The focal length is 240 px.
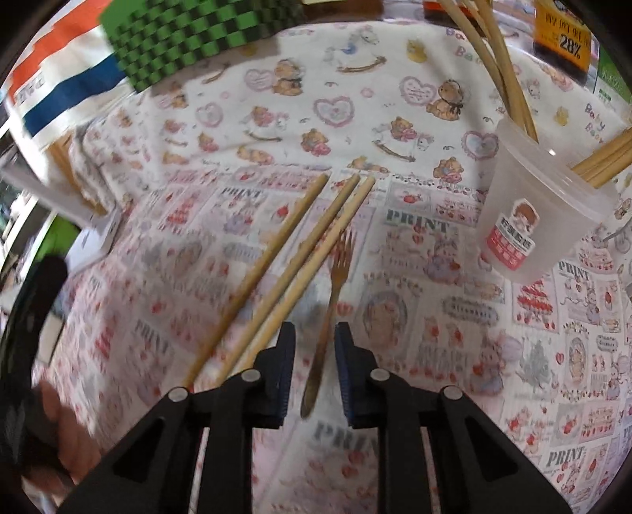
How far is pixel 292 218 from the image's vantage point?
19.5 centimetres

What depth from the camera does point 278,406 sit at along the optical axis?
0.225ft

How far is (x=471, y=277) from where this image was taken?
0.484ft

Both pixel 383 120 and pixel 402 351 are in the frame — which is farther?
pixel 383 120

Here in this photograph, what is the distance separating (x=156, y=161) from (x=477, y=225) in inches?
15.86

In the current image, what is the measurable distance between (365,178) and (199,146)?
0.203 metres

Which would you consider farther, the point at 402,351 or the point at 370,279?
the point at 370,279

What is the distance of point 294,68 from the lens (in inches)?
5.80

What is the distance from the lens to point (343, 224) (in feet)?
0.612

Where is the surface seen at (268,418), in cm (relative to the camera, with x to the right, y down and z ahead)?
(-1.5, 4.8, 6.5)

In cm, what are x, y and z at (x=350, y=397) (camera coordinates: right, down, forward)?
(1.2, 4.4, 7.3)

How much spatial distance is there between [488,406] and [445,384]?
36mm

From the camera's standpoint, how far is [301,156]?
234 mm

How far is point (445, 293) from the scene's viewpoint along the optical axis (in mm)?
146

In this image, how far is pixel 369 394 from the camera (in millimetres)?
74

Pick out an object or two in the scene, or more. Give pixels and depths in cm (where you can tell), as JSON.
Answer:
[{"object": "frosted plastic cup", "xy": [529, 221]}, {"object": "small wooden fork", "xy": [334, 304], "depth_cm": 15.6}, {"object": "printed tablecloth", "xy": [454, 356], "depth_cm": 12.4}]

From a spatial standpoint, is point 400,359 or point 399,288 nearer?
point 400,359

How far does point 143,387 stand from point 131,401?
0.068ft
